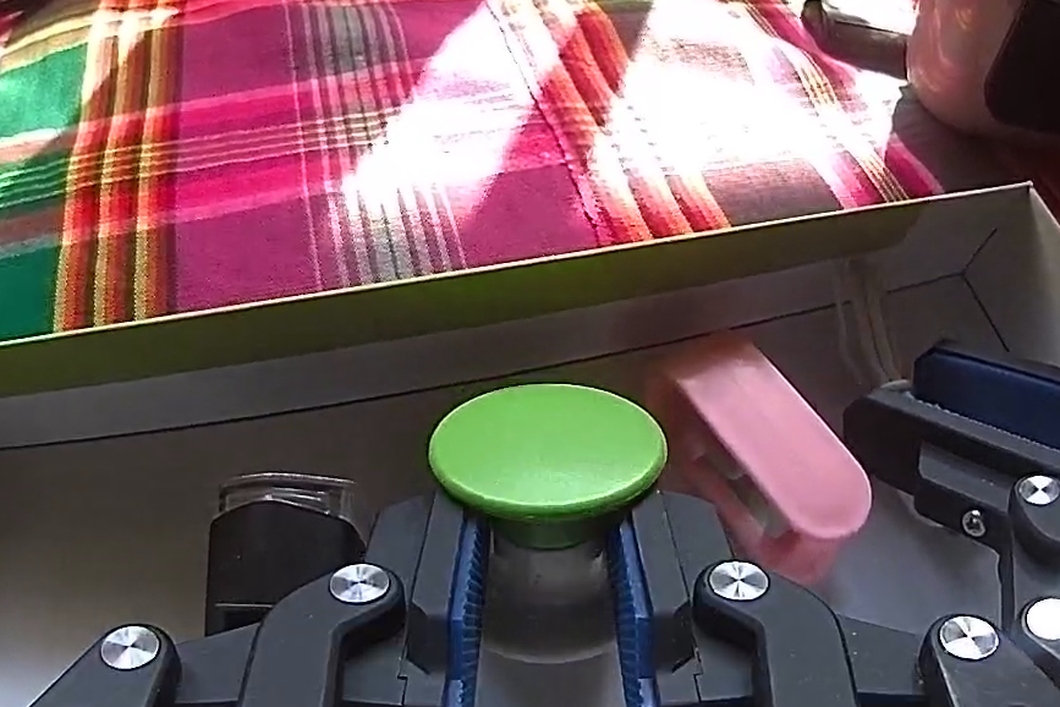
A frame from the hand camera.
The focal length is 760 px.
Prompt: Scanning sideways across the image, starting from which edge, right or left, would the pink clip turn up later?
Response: left

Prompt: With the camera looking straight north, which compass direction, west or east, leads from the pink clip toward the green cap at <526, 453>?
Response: west

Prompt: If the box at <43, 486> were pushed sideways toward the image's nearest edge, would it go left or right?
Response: left

